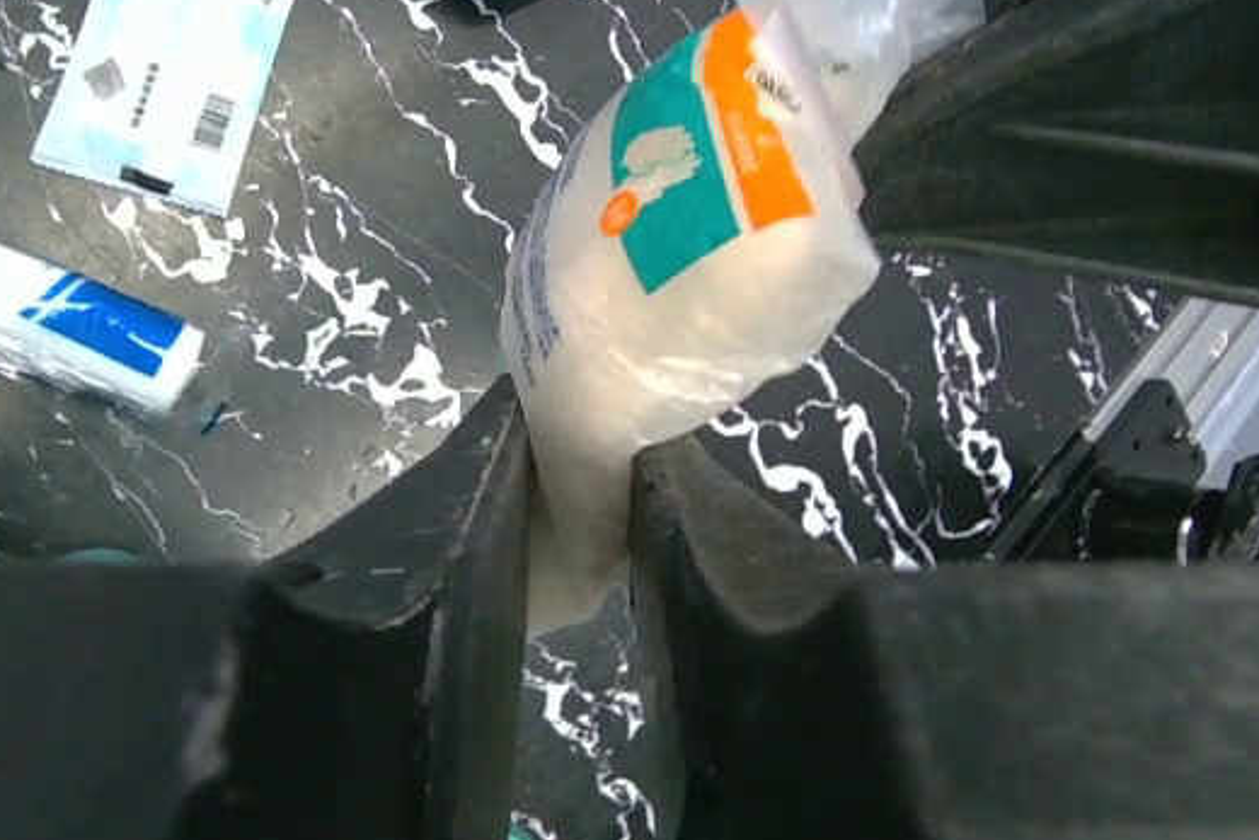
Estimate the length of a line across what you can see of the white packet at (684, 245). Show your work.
Actual size ≈ 4.1 cm
Edges: (572, 151), (812, 354)
Size in the image = √((812 − 572)² + (354 − 151)²) = 314 px
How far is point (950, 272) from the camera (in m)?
0.477
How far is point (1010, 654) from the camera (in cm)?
3.2
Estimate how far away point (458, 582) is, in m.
0.073
